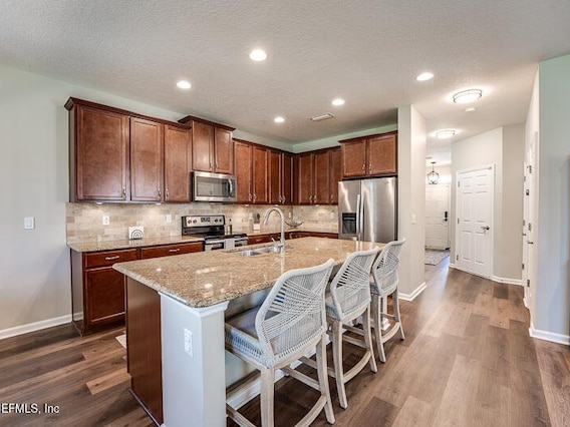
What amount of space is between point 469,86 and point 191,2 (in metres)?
3.11

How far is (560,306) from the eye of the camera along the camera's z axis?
279 cm

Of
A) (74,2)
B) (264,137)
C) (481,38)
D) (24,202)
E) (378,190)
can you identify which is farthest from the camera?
(264,137)

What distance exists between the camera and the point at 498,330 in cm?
308

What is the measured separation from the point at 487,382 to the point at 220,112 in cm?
417

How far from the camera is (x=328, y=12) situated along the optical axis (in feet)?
6.56

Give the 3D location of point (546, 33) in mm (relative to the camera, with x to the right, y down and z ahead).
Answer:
(2102, -1454, 2340)

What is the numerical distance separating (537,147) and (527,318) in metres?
1.99

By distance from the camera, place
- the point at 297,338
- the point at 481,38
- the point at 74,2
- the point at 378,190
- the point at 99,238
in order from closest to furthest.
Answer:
the point at 297,338
the point at 74,2
the point at 481,38
the point at 99,238
the point at 378,190

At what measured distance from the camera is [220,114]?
4.15 meters

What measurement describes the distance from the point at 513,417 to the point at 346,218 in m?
3.07

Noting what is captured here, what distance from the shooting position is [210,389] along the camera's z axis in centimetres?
131

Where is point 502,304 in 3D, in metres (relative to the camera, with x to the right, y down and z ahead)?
(2.95, 1.24, 3.92)

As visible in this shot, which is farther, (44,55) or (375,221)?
(375,221)

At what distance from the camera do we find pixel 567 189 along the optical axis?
273cm

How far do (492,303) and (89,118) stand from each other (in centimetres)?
559

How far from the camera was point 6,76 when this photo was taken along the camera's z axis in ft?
8.83

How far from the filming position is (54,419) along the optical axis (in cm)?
168

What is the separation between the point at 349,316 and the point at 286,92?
8.77 ft

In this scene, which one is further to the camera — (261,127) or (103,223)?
(261,127)

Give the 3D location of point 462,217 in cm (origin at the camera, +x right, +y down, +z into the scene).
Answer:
(366, 7, 594)

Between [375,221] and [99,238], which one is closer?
[99,238]

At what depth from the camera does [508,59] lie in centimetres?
273
